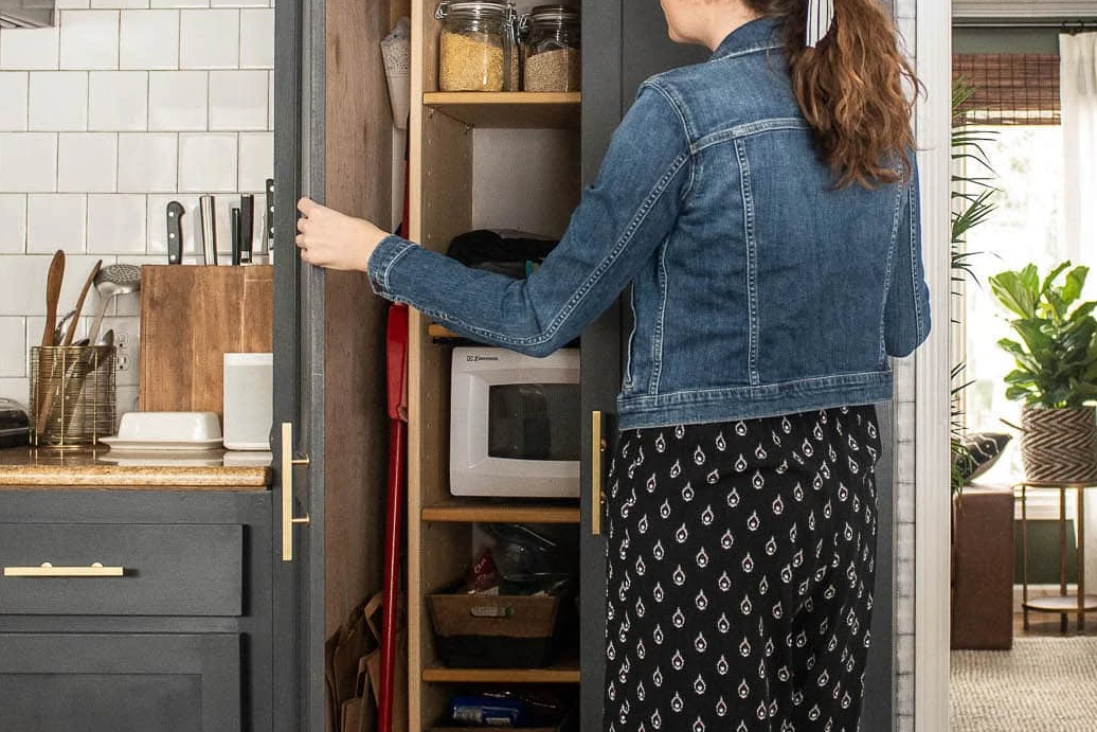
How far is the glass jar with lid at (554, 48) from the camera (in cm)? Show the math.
Opposite edges: (551, 4), (551, 92)
True size ≈ 14.1 cm
Size in pixels = 92 − 4 = 88 px
Focal length ≈ 1790 px
Distance = focal length × true size ÷ size in pixels = 1790 × 14.1 ÷ 88 = 286.8 cm
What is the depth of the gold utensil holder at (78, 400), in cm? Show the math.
Opposite edges: (73, 343), (73, 452)
True size ≈ 18.4 cm
Size in pixels = 452 − 343 = 109 px
Distance = focal length × true size ÷ size in pixels = 1790 × 18.4 ÷ 109 = 302.2 cm
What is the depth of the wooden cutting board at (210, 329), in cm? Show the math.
Opposite edges: (207, 265), (207, 412)
True size ≈ 25.1 cm
Size in pixels = 412 − 265 = 147 px
Distance = focal length × true size ÷ size in pixels = 1790 × 25.1 ÷ 147 = 305.6 cm
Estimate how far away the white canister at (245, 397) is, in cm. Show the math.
Opposite edges: (248, 353), (248, 453)
True size ≈ 16.0 cm
Size in pixels = 453 − 353 = 100 px
Distance = focal length × true size ÷ size in pixels = 1790 × 16.0 ÷ 100 = 286.4 cm
